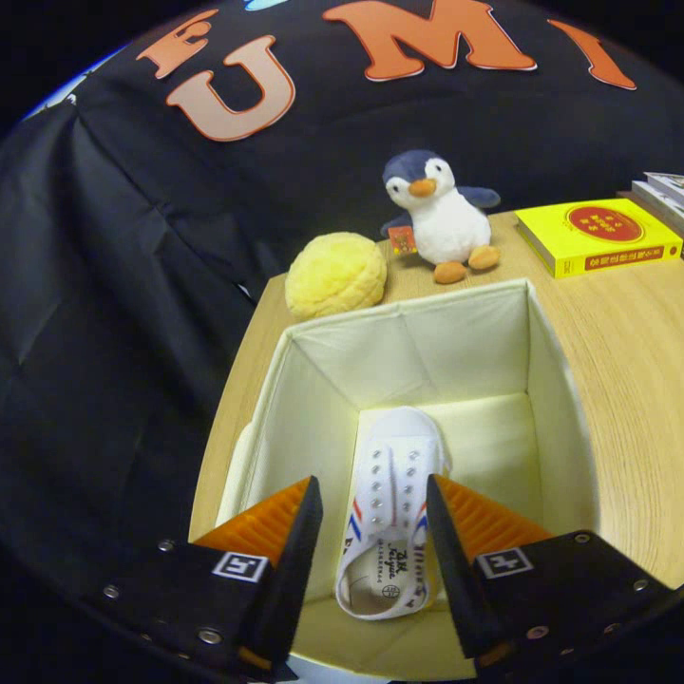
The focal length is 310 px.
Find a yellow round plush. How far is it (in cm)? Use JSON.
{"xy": [333, 275], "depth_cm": 42.1}
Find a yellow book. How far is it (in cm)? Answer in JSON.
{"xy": [599, 235], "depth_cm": 35.5}
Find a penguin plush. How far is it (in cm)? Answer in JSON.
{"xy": [440, 220], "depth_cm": 40.4}
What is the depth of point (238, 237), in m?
0.80
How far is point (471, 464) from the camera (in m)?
0.27
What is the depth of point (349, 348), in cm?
26.5
